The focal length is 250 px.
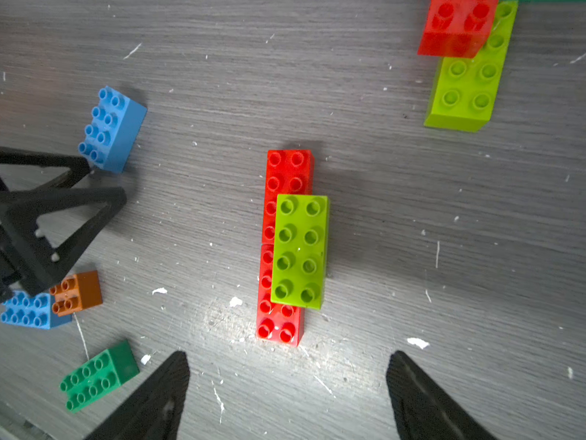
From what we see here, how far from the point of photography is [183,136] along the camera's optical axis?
22.1 cm

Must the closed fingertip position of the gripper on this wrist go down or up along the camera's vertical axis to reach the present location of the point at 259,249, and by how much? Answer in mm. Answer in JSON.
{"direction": "up", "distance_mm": 29}

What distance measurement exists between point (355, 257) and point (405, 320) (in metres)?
0.051

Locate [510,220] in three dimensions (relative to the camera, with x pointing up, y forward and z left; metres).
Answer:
(0.000, 0.154, -0.136)

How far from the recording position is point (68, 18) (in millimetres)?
265

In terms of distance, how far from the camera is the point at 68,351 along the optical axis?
252 mm

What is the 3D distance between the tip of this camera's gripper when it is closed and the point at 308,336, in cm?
9.6

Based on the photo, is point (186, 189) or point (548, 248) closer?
point (548, 248)

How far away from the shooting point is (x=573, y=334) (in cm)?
14.4

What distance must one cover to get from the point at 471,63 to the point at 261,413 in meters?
0.266

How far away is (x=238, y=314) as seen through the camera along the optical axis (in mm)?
201

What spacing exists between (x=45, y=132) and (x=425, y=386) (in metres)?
0.393

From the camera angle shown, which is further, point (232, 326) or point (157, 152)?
point (157, 152)

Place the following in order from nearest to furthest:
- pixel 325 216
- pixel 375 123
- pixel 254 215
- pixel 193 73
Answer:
pixel 325 216, pixel 375 123, pixel 254 215, pixel 193 73

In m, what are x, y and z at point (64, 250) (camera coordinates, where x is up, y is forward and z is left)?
(-0.022, 0.186, 0.173)

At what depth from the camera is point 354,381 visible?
175 mm

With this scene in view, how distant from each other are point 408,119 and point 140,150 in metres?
0.233

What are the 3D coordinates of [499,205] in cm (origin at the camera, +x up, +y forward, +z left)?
(0.8, 15.6, -13.0)

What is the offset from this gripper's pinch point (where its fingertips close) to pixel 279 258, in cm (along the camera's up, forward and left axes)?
(2.9, 5.5, 0.9)

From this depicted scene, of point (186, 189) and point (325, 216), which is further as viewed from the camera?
point (186, 189)

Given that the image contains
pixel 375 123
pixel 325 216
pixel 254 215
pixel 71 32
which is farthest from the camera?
pixel 71 32

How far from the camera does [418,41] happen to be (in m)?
0.171

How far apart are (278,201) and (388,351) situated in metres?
0.122

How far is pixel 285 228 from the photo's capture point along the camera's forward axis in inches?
5.88

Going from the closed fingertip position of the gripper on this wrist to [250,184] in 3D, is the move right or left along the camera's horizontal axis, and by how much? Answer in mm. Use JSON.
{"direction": "left", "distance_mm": 35}

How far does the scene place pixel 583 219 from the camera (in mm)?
144

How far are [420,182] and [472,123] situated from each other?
0.139 feet
